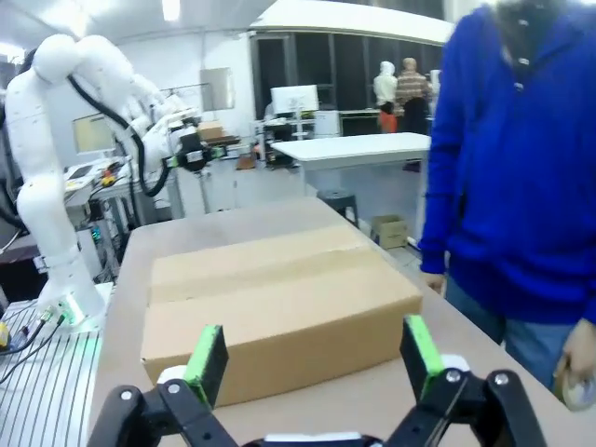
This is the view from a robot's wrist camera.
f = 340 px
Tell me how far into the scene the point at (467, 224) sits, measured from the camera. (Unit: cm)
Close to 58.5 cm.
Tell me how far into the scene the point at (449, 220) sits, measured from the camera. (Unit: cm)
Close to 64.9 cm.
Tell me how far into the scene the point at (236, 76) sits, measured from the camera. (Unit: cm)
Close to 541.3 cm.
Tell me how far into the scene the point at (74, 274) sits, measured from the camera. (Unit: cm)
Close to 70.2 cm.
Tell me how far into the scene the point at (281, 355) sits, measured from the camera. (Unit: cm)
Close to 36.7 cm.
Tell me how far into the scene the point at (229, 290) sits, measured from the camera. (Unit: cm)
Close to 44.0 cm.
